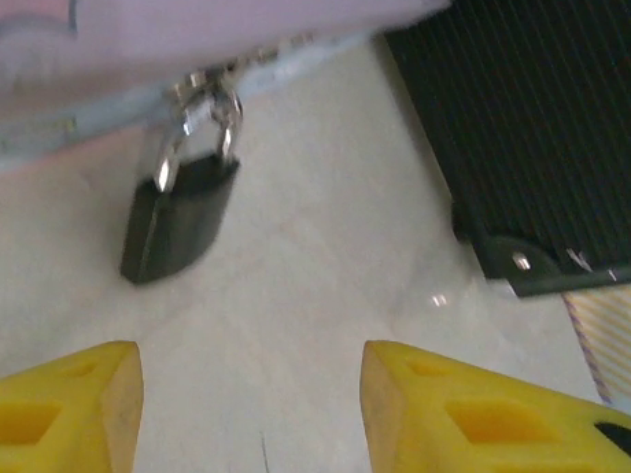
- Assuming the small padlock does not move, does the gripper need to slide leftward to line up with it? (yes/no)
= Yes.
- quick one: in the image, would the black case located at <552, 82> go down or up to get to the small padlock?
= down
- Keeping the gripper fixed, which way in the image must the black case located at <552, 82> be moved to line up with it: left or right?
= left
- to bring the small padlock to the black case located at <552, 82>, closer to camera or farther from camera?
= farther
